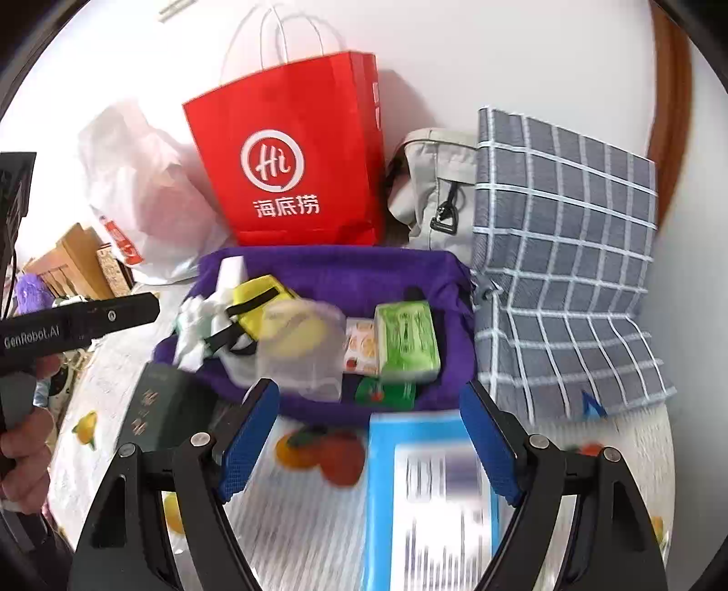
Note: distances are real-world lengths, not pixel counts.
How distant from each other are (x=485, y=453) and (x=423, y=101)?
0.41 metres

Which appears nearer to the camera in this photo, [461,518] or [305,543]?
[461,518]

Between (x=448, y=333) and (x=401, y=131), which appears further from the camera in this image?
(x=401, y=131)

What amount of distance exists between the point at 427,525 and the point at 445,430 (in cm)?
6.8

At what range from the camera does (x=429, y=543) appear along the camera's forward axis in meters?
0.13

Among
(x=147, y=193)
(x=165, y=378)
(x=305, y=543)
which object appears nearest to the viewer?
(x=305, y=543)

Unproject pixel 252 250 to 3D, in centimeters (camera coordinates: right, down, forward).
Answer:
(-17.0, -8.5, 37.6)

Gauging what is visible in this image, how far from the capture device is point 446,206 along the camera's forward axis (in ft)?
1.00

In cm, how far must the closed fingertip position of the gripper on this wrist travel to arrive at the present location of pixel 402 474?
7.9

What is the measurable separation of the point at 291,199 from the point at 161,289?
0.980ft

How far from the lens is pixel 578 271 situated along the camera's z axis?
0.25m

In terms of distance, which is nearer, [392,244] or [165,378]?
[165,378]

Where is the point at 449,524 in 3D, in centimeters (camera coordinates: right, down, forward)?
(5.0, 13.5, 13.3)

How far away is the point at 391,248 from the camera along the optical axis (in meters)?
0.34

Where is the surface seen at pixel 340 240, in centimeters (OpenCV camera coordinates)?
(-3.9, -9.3, 36.7)

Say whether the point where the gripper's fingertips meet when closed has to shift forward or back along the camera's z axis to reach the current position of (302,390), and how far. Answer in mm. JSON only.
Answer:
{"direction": "forward", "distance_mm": 98}

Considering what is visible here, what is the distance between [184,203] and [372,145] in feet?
0.94

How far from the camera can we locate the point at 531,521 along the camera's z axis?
40 millimetres

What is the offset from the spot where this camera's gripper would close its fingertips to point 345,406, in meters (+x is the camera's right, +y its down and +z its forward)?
(-0.021, 0.043, 0.092)

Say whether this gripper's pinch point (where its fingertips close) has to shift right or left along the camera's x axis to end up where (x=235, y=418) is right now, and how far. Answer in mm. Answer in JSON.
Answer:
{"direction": "left", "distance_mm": 44}

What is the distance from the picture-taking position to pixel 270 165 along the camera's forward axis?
0.964 feet

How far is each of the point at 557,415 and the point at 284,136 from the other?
1.300ft

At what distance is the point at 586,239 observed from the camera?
23.3 cm

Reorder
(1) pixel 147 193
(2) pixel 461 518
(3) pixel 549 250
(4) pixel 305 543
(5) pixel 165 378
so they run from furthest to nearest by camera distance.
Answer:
(1) pixel 147 193
(3) pixel 549 250
(5) pixel 165 378
(4) pixel 305 543
(2) pixel 461 518

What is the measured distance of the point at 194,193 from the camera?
0.35 meters

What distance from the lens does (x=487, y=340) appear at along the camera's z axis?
24.2cm

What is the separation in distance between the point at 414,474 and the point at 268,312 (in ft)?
0.68
